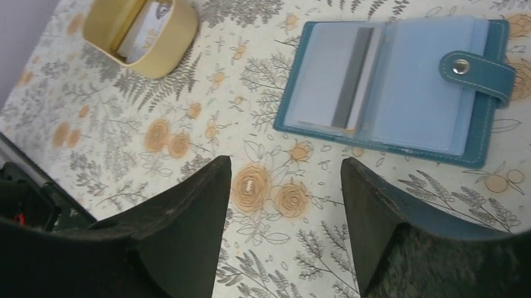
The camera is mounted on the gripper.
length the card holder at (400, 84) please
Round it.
16 centimetres.
